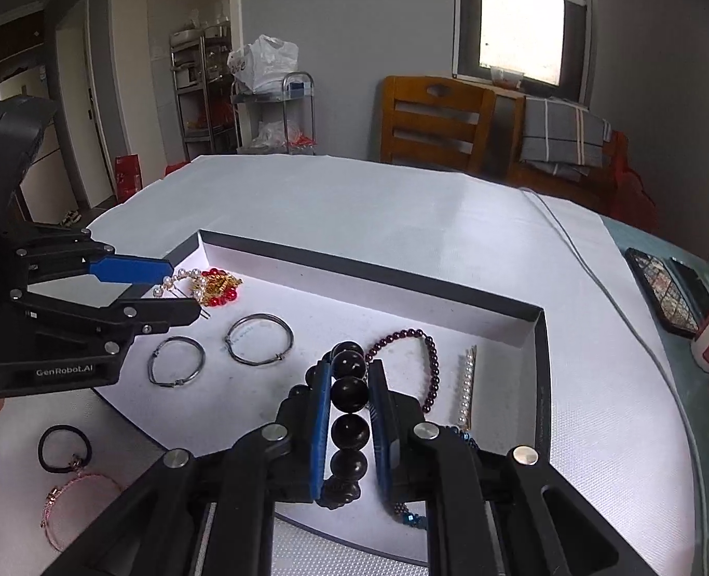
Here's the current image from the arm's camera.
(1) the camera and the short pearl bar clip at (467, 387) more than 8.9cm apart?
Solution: Yes
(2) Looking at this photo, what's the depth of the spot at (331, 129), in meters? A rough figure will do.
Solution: The spot at (331, 129) sits 1.21m from the camera.
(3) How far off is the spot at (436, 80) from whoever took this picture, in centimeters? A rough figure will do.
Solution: The distance from the camera to the spot at (436, 80) is 93cm.
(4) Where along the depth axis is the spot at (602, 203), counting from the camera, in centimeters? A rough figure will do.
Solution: The range from the camera to the spot at (602, 203) is 80cm.
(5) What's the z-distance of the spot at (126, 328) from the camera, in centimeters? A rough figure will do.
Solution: The range from the camera to the spot at (126, 328) is 12cm.
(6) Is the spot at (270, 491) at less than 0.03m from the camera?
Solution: No
